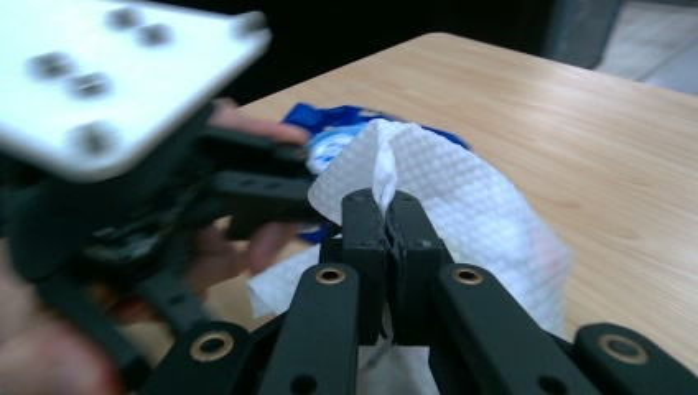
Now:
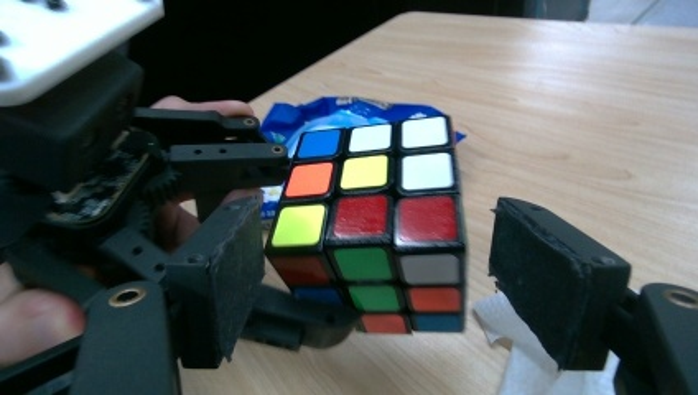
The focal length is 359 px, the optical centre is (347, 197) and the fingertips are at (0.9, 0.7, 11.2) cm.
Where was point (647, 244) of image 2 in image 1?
[645, 306]
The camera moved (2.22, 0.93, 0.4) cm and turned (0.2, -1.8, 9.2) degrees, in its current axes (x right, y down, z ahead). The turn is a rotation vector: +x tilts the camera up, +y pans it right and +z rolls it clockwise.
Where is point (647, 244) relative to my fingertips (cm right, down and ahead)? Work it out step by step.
Same point in image 1: (645, 306)
Lens distortion: small
Without the rotation = (645, 306) rotated by (-0.2, 1.8, -9.2) degrees = (679, 259)
Shift in x = 679 - 647 = 32 px
Pixels from centre = 679 - 347 = 332 px
Depth = (focal length * move right - pixels from centre * move ahead) / shift = (359 * 2.22 - 332 * 0.4) / 32 = (796.98 - 132.8) / 32 = 664.18 / 32 = 20.8 cm
Right of the camera ≈ 17.6 cm
Down from the camera ≈ 2.8 cm
Offset = (right, down, depth) - fingertips = (17.6, 2.8, 20.8) - (0.9, 0.7, 11.2) = (16.7, 2.1, 9.6) cm
Between the fingers? no
